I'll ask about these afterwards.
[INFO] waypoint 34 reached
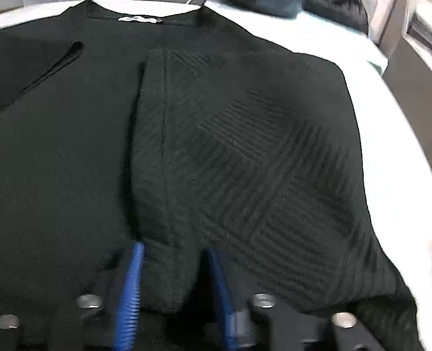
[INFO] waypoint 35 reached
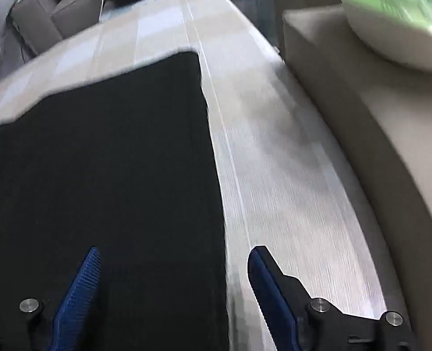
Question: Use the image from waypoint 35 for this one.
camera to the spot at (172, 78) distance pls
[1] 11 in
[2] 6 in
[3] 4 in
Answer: 1

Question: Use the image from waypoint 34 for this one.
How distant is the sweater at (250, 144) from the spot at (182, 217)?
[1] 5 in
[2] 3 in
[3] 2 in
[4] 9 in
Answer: 2

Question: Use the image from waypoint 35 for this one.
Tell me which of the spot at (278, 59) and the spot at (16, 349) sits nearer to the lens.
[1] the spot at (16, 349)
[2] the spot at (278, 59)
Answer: 1

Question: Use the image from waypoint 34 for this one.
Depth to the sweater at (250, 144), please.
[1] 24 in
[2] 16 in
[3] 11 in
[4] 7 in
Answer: 4

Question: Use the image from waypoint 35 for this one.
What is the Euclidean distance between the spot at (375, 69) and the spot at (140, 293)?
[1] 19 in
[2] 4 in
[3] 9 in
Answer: 3

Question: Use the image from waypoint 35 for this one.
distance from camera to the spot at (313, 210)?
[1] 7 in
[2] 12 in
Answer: 1

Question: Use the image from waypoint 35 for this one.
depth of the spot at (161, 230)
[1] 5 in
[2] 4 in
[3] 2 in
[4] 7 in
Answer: 4

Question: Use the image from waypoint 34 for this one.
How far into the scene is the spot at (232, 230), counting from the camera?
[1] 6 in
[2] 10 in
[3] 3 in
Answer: 1

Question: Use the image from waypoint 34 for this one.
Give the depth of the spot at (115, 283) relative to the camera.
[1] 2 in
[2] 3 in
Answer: 2

